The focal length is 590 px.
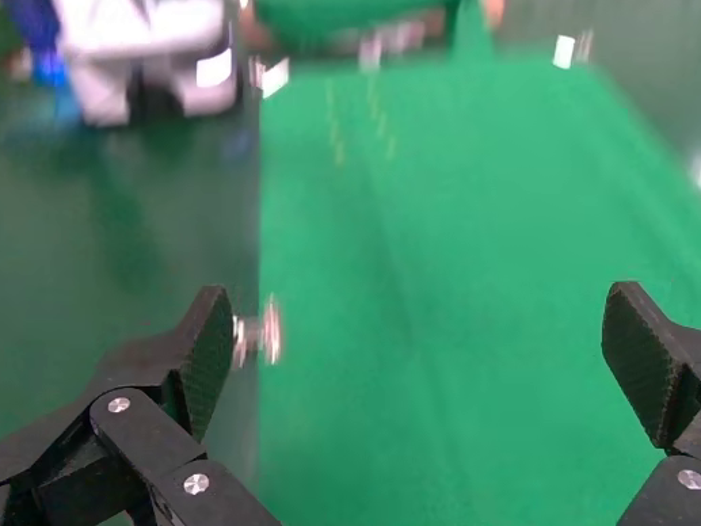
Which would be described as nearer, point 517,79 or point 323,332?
point 323,332

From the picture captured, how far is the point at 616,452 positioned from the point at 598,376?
0.076 metres

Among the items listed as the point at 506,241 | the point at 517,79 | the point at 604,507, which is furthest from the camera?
the point at 517,79

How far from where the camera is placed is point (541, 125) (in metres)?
0.855

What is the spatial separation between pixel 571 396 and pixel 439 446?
13.3 centimetres

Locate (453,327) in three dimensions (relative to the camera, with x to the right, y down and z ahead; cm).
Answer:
(10.7, 6.6, 60.5)

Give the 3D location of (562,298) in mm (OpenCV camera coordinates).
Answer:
(225, 38, 617)

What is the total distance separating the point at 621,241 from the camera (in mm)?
668

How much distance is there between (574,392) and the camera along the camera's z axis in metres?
0.540

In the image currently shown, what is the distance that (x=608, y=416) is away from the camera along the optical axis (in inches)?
20.46

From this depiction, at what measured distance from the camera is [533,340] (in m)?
0.584

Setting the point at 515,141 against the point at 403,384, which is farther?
the point at 515,141

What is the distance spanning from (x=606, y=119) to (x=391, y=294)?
0.460 m

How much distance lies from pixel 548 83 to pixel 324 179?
1.382 feet

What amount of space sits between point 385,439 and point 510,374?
13.6 cm

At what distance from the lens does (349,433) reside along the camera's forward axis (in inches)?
21.07

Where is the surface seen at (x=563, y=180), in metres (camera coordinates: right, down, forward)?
(0.278, -0.107, 0.757)

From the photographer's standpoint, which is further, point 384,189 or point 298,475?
point 384,189

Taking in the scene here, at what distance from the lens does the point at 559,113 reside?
874 mm

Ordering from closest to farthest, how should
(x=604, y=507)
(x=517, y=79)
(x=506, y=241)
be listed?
(x=604, y=507), (x=506, y=241), (x=517, y=79)

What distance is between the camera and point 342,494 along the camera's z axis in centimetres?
49.8

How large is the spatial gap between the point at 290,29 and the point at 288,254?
831 mm

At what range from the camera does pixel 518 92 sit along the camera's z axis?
0.923 metres
